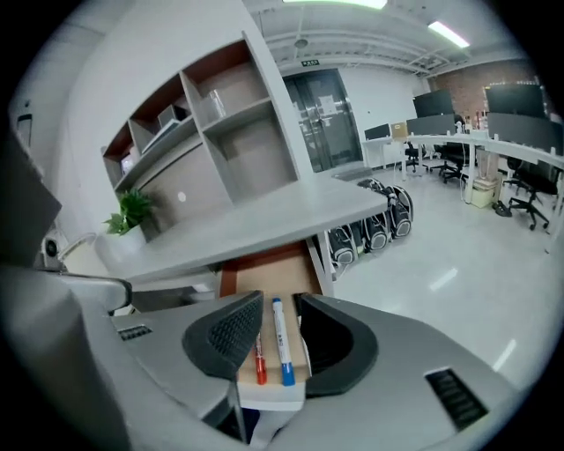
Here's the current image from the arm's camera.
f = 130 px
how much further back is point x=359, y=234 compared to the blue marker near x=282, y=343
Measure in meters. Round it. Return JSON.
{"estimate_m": 0.68}
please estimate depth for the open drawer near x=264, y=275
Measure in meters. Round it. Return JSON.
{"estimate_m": 0.27}
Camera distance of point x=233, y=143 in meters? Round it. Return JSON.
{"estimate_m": 0.48}
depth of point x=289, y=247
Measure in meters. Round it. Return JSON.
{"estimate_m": 0.29}
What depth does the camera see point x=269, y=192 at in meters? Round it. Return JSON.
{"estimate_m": 0.39}
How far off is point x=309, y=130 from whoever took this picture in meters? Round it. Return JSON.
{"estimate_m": 2.59}
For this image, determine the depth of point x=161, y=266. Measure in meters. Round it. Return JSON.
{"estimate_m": 0.18}
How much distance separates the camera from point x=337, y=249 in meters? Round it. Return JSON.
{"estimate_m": 0.82}
